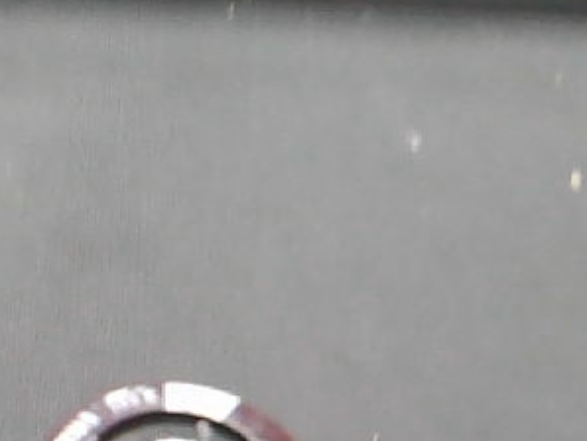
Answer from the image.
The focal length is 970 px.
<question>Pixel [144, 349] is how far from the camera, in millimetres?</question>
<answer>~463 mm.</answer>
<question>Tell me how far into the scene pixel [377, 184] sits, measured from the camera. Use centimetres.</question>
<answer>~59.5 cm.</answer>
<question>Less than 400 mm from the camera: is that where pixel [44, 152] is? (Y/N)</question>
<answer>N.</answer>
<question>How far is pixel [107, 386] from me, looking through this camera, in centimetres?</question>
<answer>~44.1 cm.</answer>
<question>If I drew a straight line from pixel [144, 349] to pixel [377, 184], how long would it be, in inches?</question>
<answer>~7.8 in.</answer>
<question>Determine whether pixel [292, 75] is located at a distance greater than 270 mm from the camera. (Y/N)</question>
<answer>Y.</answer>
